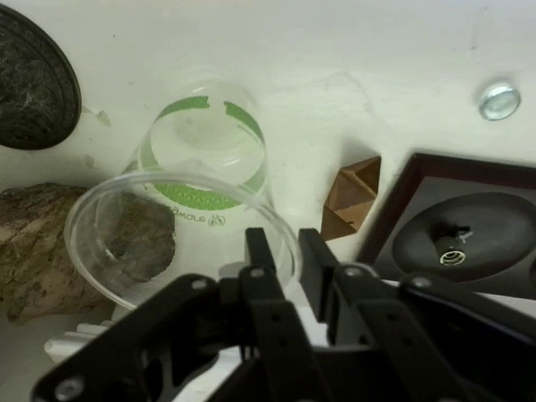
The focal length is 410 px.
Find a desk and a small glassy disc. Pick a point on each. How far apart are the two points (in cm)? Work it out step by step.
Desk: pixel (407, 61), depth: about 20.3 cm
Small glassy disc: pixel (499, 101), depth: about 20.6 cm
Gap across the image: about 5.1 cm
Depth gap = 20.6 - 20.3 = 0.3 cm
Total distance = sqrt(gap across the image^2 + depth gap^2) = sqrt(5.1^2 + 0.3^2) = 5.1 cm
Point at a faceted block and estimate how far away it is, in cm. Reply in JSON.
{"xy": [354, 192], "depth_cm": 24.6}
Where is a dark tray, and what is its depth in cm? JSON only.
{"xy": [491, 173], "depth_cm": 23.6}
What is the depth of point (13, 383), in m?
0.33
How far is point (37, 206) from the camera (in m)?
0.26
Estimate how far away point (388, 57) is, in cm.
20.2
